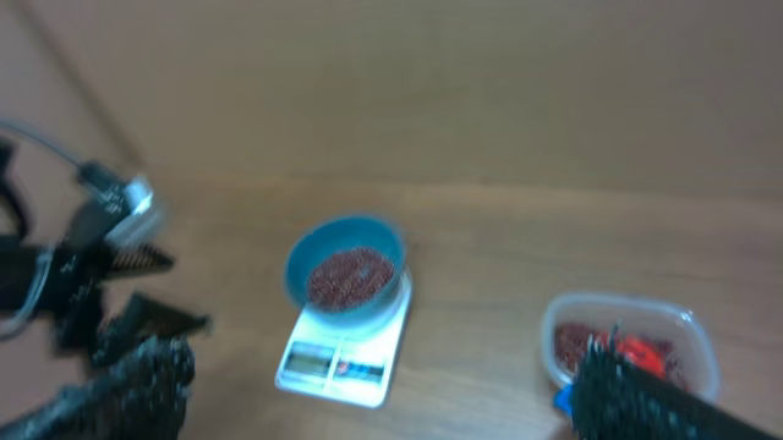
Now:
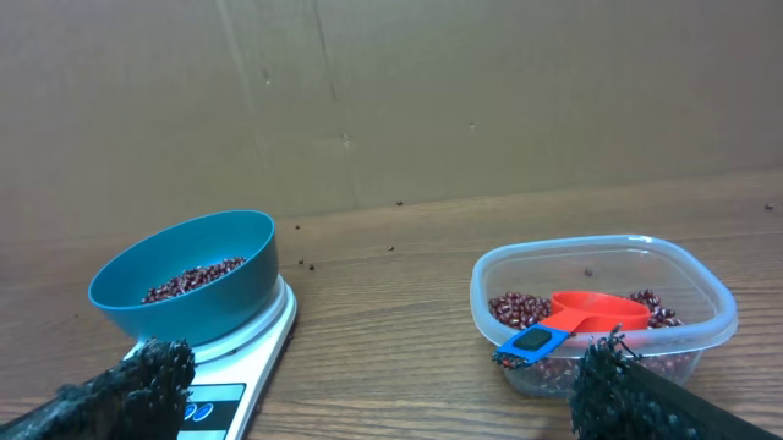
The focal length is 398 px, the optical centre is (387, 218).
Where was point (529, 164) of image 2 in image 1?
[612, 168]
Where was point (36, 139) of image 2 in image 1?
[181, 97]
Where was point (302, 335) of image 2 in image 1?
[416, 316]
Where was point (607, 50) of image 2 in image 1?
[720, 85]
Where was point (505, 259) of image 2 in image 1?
[570, 305]
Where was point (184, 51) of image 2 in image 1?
[308, 42]
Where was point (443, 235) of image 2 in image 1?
[523, 230]
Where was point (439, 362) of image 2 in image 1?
[511, 357]
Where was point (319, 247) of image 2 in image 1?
[420, 224]
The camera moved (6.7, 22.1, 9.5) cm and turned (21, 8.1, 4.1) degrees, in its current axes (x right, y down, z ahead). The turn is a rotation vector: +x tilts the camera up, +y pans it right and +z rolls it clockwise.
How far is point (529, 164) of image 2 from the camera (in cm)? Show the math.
In image 1: (612, 168)
Lens distortion: small
Without the rotation = (612, 168) rotated by (-21, -8.1, -4.1) degrees = (546, 301)
Shift in y = 301 - 164 = 137 px
Pixels from centre = 301 - 218 = 83 px
Depth = (focal length * move down - pixels from centre * move ahead) / shift = (398 * 22.1 - 83 * 9.5) / 137 = (8795.8 - 788.5) / 137 = 8007.3 / 137 = 58.4 cm
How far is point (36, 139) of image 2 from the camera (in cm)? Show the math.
In image 1: (181, 97)
Lens distortion: small
Without the rotation = (181, 97) rotated by (-21, -8.1, -4.1) degrees = (109, 260)
Shift in y = 260 - 139 = 121 px
Pixels from centre = 260 - 218 = 42 px
Depth = (focal length * move down - pixels from centre * move ahead) / shift = (398 * 22.1 - 42 * 9.5) / 121 = (8795.8 - 399) / 121 = 8396.8 / 121 = 69.4 cm
